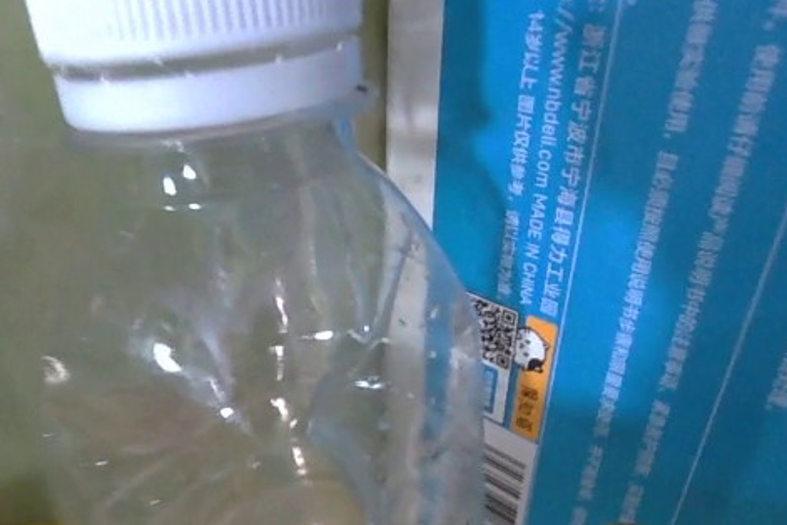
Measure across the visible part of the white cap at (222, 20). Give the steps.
Physical size ~ 3.1 cm
Endpoints: (30, 20), (360, 20)
Size in pixels = 360 - 30 = 330 px
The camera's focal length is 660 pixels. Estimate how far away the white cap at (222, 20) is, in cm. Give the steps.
Depth = focal length * physical size / size in pixels = 660 * 3.1 / 330 = 6.2 cm
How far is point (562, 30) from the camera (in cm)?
8.6
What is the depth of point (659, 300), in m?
0.091
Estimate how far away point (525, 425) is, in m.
0.118
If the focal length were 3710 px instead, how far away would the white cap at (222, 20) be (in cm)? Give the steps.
Depth = focal length * physical size / size in pixels = 3710 * 3.1 / 330 = 34.9 cm
